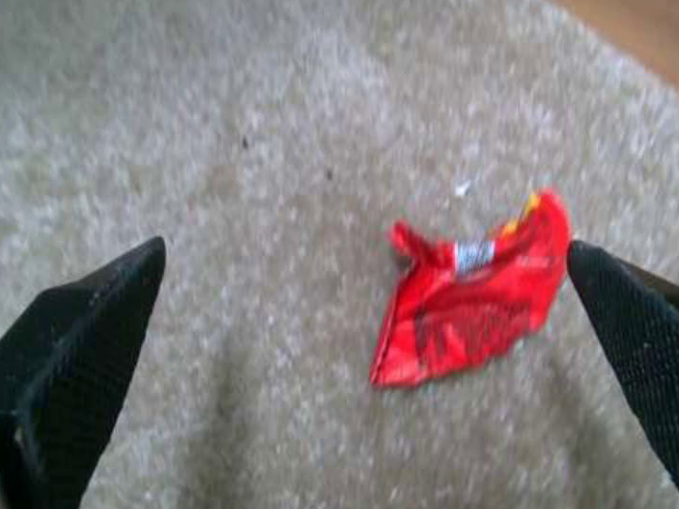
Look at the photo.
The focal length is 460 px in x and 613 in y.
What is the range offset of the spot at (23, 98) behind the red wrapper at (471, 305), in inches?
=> approximately 1.7 inches
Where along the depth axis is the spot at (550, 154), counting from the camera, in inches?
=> approximately 7.9 inches
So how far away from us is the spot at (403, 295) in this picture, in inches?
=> approximately 6.1 inches
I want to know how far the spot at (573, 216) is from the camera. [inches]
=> approximately 7.3 inches
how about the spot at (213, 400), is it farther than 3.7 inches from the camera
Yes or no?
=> yes
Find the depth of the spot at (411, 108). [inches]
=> approximately 8.2 inches
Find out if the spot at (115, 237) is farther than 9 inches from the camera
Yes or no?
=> no
